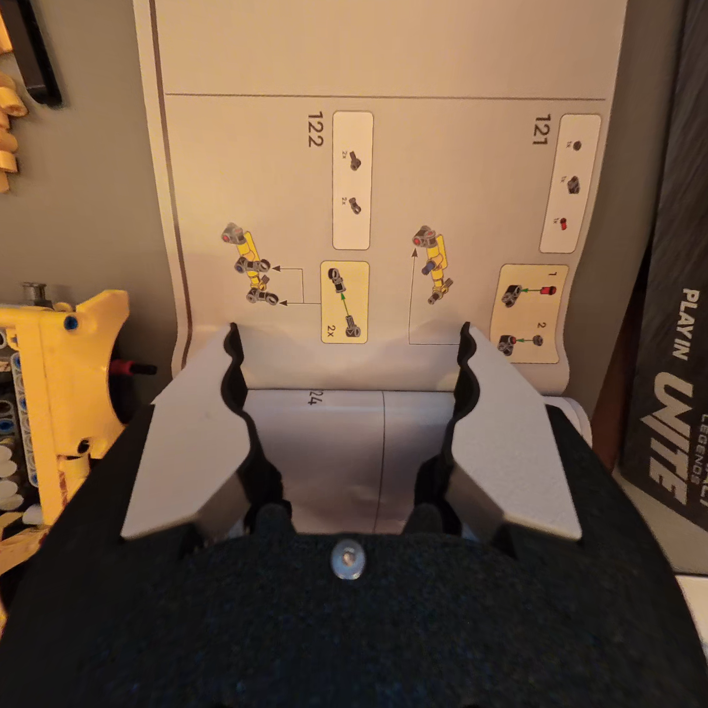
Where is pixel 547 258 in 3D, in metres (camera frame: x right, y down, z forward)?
(0.091, -0.045, 0.139)

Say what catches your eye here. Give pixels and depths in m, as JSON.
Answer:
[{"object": "partly built yellow lego assembly", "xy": [69, 364], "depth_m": 0.107}]

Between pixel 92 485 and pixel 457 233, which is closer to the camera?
pixel 92 485

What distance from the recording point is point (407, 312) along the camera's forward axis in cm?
14.5

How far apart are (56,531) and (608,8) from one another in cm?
24.3

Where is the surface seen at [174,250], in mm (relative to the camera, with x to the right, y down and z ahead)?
(-83, -48, 138)

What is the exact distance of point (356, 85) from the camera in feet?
0.409

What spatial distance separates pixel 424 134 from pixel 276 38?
0.071 meters

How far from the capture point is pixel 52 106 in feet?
0.422

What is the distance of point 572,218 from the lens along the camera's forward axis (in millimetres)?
135

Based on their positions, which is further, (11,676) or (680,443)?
(680,443)

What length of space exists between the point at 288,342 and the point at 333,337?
0.023 m

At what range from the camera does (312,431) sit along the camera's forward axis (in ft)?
0.441

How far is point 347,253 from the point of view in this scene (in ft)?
0.455

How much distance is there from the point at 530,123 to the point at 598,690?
0.172m

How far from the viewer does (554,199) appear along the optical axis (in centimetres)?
13.3

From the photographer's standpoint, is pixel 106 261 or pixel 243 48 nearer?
pixel 243 48

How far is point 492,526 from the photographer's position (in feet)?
0.203
